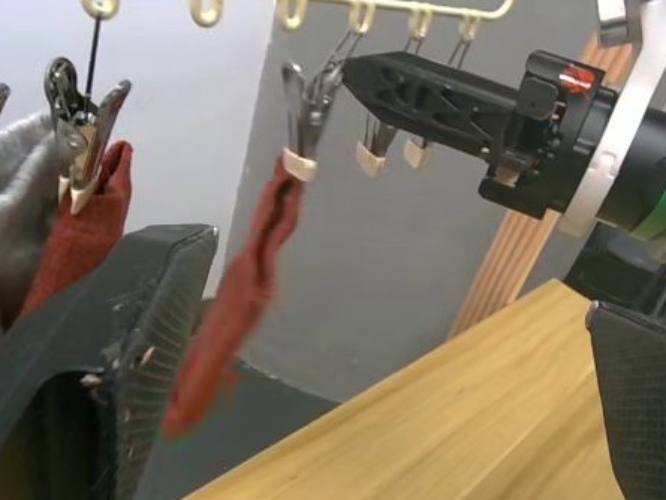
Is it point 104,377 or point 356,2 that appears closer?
point 104,377

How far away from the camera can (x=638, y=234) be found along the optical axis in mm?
214

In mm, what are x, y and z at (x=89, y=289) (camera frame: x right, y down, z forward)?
(-29, 5, 71)

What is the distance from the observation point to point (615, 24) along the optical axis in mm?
196

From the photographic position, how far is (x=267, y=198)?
0.674ft

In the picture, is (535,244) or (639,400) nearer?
(639,400)

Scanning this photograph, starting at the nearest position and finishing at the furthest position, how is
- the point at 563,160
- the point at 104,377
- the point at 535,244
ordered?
1. the point at 104,377
2. the point at 563,160
3. the point at 535,244

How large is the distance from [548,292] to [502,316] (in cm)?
7.7

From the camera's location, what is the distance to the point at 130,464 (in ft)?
0.232

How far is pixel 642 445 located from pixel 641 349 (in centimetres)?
1.4

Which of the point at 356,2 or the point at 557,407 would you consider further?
the point at 557,407

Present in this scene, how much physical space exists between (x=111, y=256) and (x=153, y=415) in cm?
2.1

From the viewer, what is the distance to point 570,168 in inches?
8.07

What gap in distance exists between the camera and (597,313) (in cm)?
9.8

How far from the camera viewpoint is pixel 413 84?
0.689 feet

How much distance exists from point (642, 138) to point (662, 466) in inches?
6.14

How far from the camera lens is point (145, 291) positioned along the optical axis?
0.071 metres

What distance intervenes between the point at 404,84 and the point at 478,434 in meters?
0.283

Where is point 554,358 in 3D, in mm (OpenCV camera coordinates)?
(188, 92, 486)

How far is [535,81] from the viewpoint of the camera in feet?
0.643

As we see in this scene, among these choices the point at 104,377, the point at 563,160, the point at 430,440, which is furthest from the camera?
the point at 430,440

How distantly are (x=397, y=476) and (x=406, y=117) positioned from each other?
0.816 feet

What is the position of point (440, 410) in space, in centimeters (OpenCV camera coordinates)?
(7.9, 11.8, 42.7)
